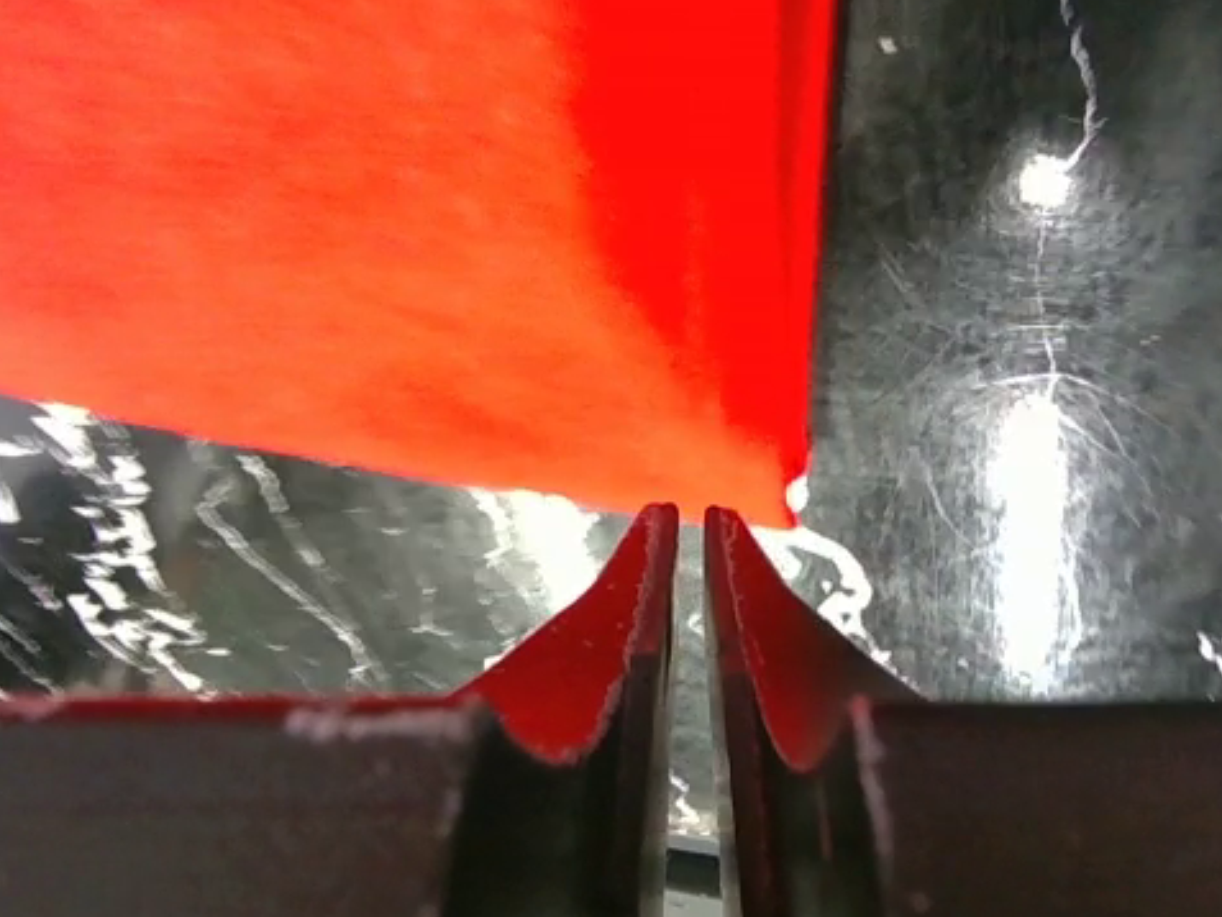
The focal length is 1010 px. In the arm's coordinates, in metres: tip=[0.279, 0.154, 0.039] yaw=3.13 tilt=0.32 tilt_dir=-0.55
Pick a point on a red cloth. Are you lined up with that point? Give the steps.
Red cloth: pixel (362, 116)
Where the gripper would land: (734, 404)
Gap right in the image ≈ -0.060 m
Gap up in the image ≈ 0.044 m
Image right, in the arm's axes = (cos(yaw), sin(yaw)) = (cos(3.13), sin(3.13)) = (-1.000, 0.012)
Image up, in the arm's axes = (-sin(yaw), cos(yaw)) = (-0.012, -1.000)
Move = gap right × image right + gap up × image up = -0.060 × (-1.000, 0.012) + 0.044 × (-0.012, -1.000) = (0.059, -0.045) m
Target = tip + move = (0.279, 0.154) + (0.059, -0.045) = (0.338, 0.109) m
Length of the move = √(0.059² + (-0.045)²) = 0.074 m
Lined up (within 0.02 m)? 0.074 ≥ 0.02, so no
